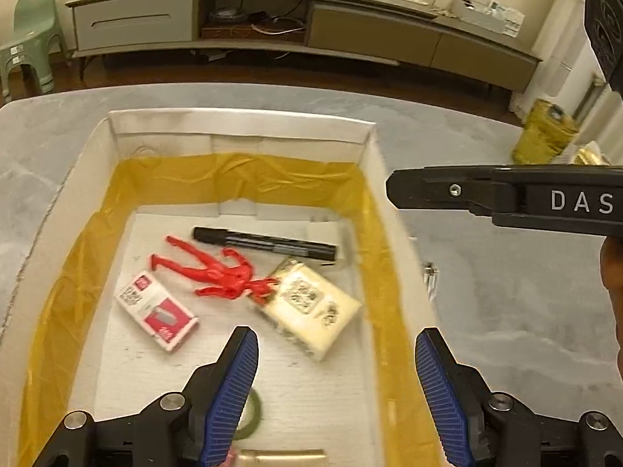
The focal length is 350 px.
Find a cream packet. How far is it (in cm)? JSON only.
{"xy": [314, 308], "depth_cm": 26.4}
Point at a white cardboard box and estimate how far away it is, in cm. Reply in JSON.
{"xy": [235, 127], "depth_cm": 24.9}
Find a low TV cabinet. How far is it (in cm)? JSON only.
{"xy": [280, 20], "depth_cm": 137.2}
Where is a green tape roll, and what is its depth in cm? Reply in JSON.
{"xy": [252, 418], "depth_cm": 22.6}
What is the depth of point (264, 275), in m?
0.301
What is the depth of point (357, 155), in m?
0.289
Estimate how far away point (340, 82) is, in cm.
149.1
